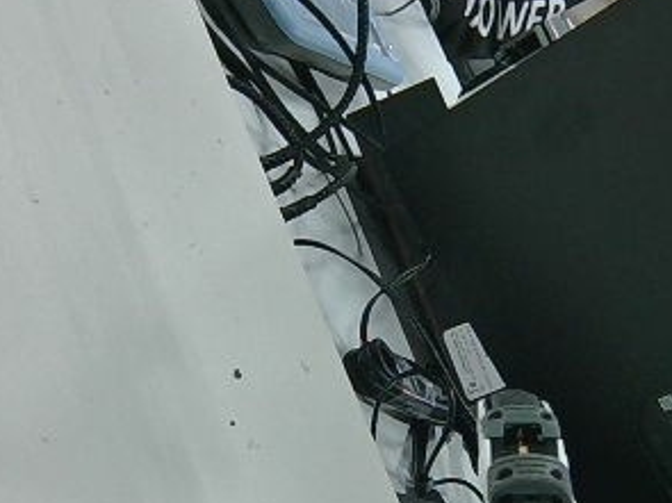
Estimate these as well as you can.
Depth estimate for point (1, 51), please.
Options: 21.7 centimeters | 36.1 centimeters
36.1 centimeters
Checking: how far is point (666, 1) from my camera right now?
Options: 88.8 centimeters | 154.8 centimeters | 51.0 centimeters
51.0 centimeters
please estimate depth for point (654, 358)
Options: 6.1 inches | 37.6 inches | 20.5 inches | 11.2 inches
20.5 inches
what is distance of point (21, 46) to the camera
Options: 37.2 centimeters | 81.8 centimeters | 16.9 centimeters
37.2 centimeters
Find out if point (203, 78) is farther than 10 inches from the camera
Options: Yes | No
Yes
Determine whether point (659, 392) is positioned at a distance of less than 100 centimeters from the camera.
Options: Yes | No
Yes
